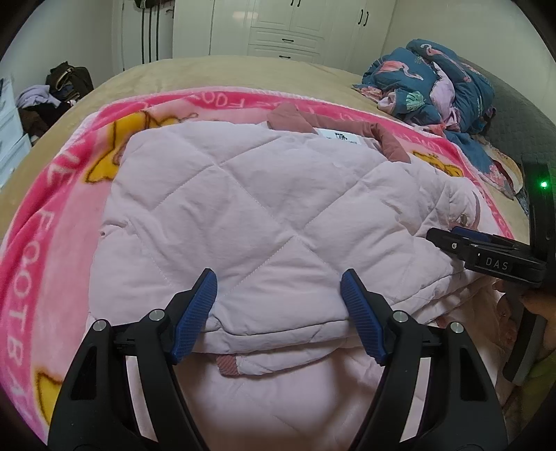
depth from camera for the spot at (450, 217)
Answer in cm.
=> 18.0 centimeters
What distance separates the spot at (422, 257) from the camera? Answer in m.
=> 0.127 meters
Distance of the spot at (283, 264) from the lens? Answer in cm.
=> 11.5 centimeters
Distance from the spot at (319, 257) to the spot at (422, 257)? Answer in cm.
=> 8.0 centimeters
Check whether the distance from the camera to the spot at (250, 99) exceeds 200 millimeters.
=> yep
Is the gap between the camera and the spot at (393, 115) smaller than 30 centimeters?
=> nope
